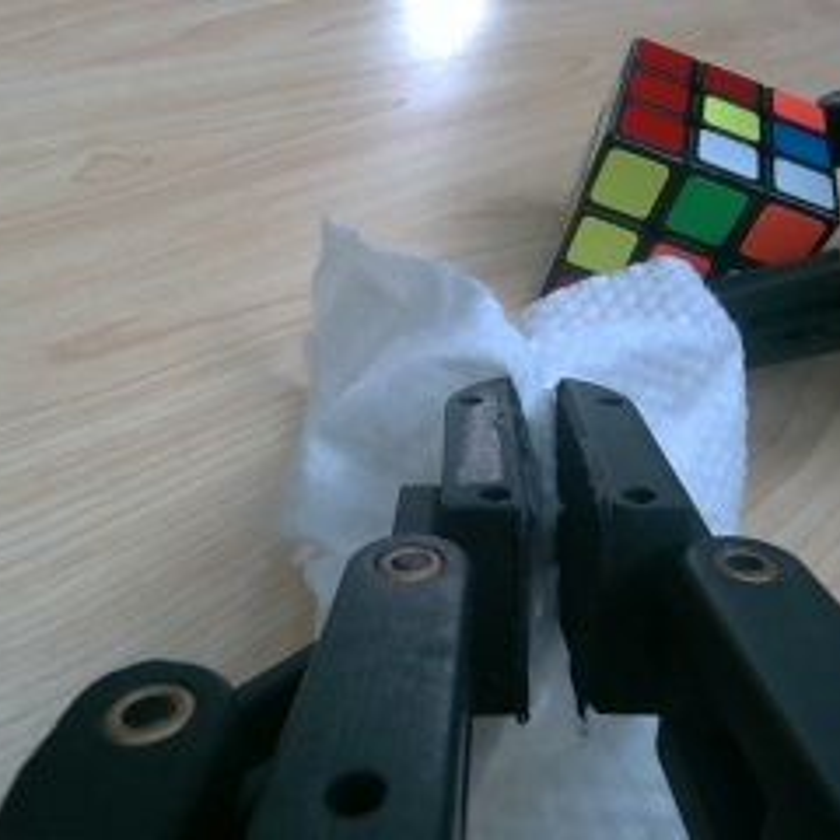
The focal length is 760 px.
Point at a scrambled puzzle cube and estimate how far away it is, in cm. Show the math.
Pixel: (705, 187)
Edge pixels: (585, 162), (824, 242)
Span in pixels = √((824 − 585)² + (242 − 162)²) = 252 px
Physical span ≈ 5.7 cm
Distance from the camera = focal length × physical span / span in pixels = 760 × 5.7 / 252 = 17.2 cm
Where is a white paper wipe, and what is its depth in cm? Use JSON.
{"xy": [418, 337], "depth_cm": 11.5}
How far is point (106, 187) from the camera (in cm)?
20.1
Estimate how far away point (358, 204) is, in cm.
22.1
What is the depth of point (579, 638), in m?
0.081
